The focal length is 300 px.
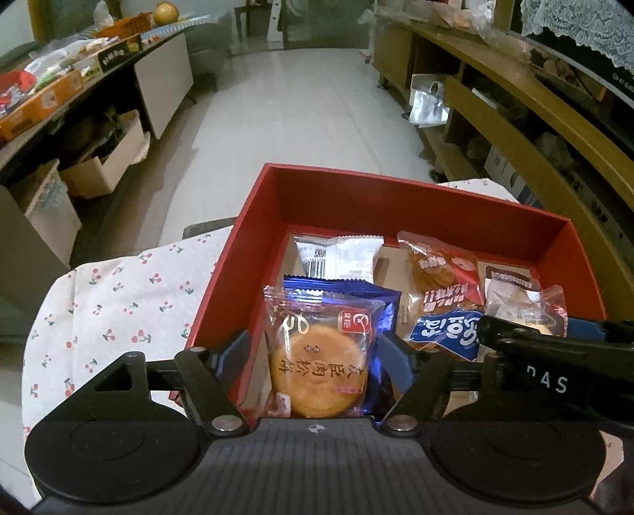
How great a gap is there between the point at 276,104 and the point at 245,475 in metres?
1.281

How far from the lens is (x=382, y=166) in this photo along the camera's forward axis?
0.815 m

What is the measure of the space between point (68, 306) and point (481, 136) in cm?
82.9

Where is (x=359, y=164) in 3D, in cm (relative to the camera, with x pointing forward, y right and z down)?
(82.1, 13.0, -30.2)

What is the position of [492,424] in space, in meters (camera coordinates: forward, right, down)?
(0.052, 0.041, 0.036)

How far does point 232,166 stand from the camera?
827 mm

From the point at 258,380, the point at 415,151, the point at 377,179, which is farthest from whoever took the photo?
the point at 415,151

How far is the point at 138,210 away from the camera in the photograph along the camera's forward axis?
71.3cm

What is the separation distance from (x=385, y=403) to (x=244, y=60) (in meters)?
2.218

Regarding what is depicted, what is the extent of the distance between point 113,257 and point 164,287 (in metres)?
0.533

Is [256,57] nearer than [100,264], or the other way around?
[100,264]

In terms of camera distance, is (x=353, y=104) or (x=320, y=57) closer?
(x=353, y=104)

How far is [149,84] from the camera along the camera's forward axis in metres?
0.653

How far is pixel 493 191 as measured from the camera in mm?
321

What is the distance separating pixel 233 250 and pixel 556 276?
279 mm

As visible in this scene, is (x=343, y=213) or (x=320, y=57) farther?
(x=320, y=57)

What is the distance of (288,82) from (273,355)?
1.492 metres

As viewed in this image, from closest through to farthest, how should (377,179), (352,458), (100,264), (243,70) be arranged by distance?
(352,458), (377,179), (100,264), (243,70)

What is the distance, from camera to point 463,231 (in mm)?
235

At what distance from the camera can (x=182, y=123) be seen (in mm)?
1034

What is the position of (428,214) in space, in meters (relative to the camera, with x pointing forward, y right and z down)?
(0.230, 0.094, -0.044)

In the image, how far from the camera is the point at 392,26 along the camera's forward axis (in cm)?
83.9

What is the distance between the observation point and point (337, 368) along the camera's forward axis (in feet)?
0.501
